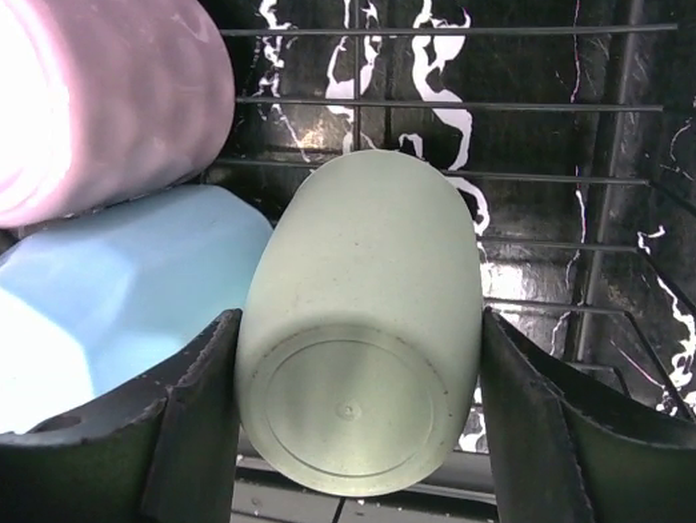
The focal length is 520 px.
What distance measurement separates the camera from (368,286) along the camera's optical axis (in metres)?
0.113

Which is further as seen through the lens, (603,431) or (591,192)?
(591,192)

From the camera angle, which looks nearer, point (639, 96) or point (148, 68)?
point (148, 68)

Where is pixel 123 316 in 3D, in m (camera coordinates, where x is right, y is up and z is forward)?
(-0.059, -0.015, 0.141)

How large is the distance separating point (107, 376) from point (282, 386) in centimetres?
5.5

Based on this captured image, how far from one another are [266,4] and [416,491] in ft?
0.857

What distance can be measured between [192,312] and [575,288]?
16.5cm

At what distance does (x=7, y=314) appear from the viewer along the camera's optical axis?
0.461ft

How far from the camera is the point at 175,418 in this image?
0.085 meters

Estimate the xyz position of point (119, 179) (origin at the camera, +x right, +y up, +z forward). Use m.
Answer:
(-0.076, 0.027, 0.176)

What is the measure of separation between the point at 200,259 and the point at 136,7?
87mm

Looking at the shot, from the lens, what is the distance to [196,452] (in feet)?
0.313

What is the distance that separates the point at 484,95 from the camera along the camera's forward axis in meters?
0.214

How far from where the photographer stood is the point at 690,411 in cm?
23.0

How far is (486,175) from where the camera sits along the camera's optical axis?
0.223 meters

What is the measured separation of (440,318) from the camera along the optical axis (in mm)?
115

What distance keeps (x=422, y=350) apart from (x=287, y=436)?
0.040 metres

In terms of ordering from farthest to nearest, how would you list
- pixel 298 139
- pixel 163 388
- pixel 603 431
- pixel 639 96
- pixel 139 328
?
pixel 298 139, pixel 639 96, pixel 139 328, pixel 163 388, pixel 603 431

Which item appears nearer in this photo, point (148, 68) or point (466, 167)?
point (148, 68)

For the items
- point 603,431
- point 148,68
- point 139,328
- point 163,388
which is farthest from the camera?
point 148,68

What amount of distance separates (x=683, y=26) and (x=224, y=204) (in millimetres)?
182

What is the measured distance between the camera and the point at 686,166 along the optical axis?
7.92 inches

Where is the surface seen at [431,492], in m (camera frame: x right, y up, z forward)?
(0.047, -0.130, 0.290)
